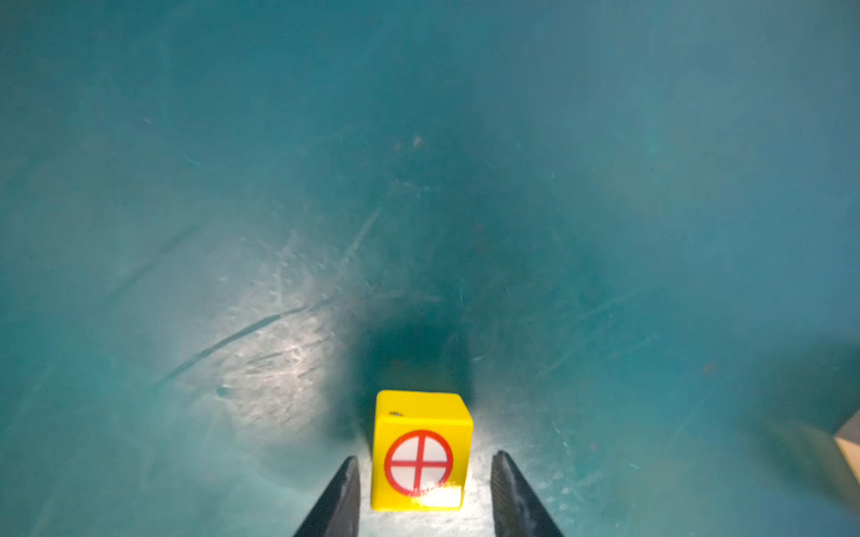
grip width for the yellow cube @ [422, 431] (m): 0.028
